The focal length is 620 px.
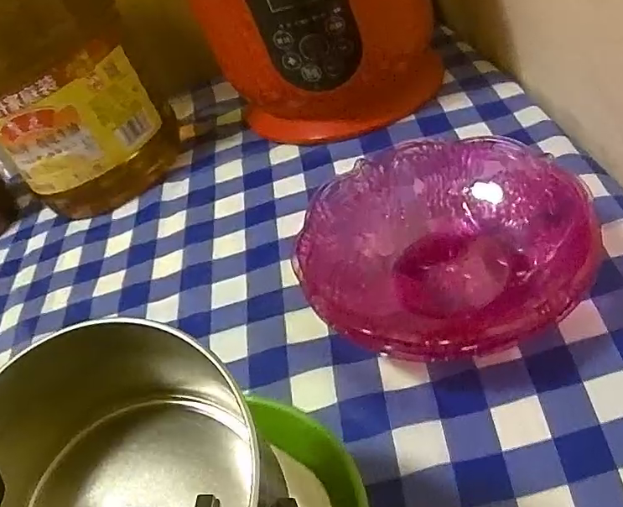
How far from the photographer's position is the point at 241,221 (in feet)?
1.73

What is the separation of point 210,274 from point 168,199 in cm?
13.8

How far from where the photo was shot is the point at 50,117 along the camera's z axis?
52.9cm

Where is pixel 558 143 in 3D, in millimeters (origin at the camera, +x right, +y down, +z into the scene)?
(201, -95, 478)

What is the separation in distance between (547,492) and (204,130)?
52.3cm

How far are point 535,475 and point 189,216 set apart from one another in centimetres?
37.5

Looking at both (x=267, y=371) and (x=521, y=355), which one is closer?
(x=521, y=355)

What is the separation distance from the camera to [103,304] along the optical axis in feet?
1.64

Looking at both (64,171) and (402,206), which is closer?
(402,206)

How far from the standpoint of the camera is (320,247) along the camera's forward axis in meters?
0.39

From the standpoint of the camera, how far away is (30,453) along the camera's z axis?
0.18 meters

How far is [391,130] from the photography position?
22.01 inches

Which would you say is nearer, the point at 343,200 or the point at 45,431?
the point at 45,431

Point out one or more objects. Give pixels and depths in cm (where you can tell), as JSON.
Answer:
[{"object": "pink glass bowl", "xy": [447, 248]}, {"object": "green bowl", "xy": [329, 462], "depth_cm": 23.9}, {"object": "steel bowl", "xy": [111, 446], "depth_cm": 19.2}]

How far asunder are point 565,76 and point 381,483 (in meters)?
0.35

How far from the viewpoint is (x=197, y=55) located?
726 millimetres

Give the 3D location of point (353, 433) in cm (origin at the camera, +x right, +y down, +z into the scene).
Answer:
(2.4, 9.9, 33.7)

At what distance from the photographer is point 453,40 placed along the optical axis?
66.6cm
